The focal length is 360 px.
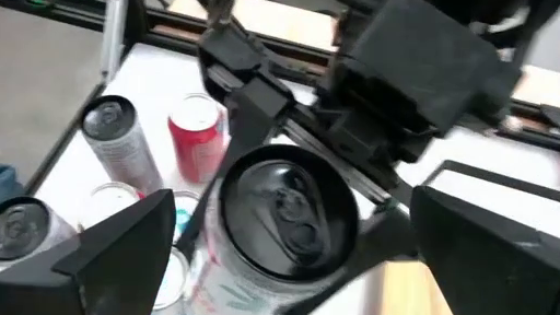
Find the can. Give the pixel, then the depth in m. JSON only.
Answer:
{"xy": [281, 221], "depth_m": 0.124}

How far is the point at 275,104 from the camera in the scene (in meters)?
0.167

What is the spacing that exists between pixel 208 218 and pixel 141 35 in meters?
0.545

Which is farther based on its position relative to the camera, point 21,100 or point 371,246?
point 21,100

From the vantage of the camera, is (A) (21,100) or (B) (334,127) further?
(A) (21,100)

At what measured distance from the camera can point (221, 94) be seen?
200mm

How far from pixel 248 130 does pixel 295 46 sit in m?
0.480

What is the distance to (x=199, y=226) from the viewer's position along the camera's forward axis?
16.2cm

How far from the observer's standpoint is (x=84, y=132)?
0.318 meters

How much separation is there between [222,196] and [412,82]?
0.248ft

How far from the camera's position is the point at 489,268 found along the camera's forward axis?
0.258 feet

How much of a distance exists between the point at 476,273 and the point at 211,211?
7.8cm

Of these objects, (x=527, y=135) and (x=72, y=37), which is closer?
(x=527, y=135)

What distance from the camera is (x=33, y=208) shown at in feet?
0.899

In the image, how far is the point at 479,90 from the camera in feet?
0.401

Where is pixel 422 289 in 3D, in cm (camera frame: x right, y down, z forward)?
(15.5, 14.4, 39.9)

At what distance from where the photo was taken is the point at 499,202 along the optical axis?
525mm

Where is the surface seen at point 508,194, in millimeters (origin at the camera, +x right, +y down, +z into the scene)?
(331, 53, 535)
